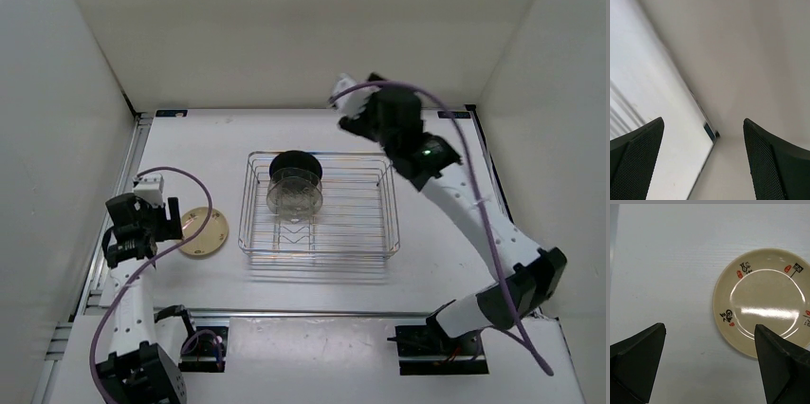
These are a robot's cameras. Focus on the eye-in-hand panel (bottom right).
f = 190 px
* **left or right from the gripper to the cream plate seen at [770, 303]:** right
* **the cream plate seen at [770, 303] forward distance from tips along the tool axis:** 89mm
